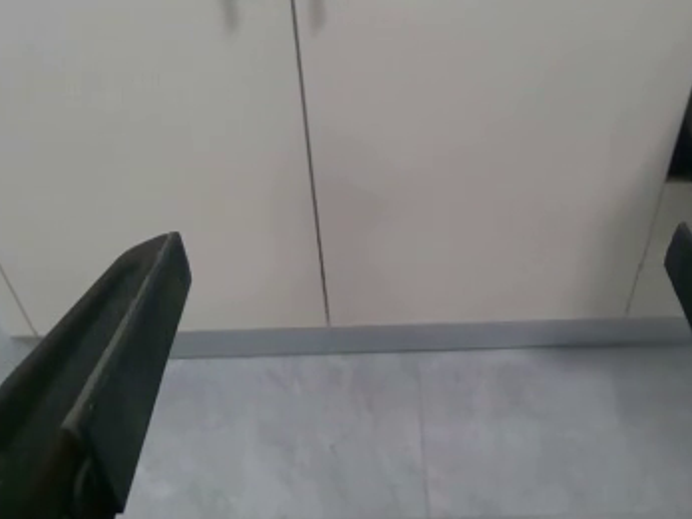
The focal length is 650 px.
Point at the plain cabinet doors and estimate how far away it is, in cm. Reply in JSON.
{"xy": [485, 112], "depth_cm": 69.2}
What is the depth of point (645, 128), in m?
0.711
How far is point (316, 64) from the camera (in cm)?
65.2
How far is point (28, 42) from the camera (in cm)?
62.0
